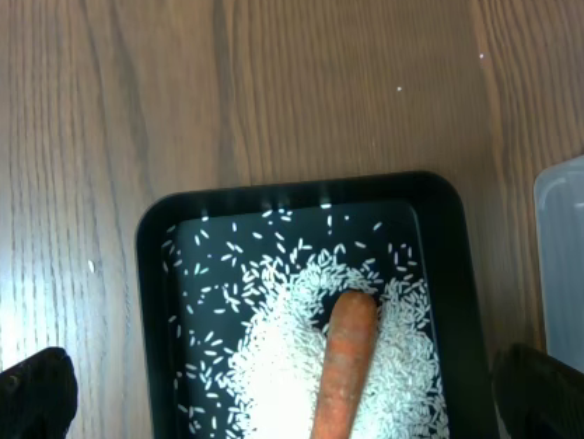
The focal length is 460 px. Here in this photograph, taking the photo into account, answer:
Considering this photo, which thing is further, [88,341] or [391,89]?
[391,89]

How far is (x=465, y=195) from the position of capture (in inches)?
12.51

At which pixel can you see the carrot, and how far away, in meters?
(345, 369), 0.259 meters

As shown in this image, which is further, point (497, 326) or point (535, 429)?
point (497, 326)

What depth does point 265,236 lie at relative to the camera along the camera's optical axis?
284 mm

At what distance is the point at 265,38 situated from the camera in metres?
0.302

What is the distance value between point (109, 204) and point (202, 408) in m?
0.133

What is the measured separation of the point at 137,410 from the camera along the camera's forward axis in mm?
261

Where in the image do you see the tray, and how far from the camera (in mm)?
[156,323], 253 mm

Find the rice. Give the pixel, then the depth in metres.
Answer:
(279, 376), 0.276 metres

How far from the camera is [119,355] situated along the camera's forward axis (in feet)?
0.862

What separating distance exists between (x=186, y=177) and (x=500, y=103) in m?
0.231

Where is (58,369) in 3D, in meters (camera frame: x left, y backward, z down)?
(0.048, -0.092, 0.031)

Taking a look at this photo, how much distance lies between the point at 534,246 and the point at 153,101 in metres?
0.277

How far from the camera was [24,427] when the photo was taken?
8.1 centimetres

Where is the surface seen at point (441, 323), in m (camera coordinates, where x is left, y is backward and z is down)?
(-0.096, -0.294, 0.066)

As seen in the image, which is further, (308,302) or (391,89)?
(391,89)

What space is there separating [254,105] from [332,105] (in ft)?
0.174

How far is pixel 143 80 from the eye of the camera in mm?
283

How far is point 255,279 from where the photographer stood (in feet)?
0.918
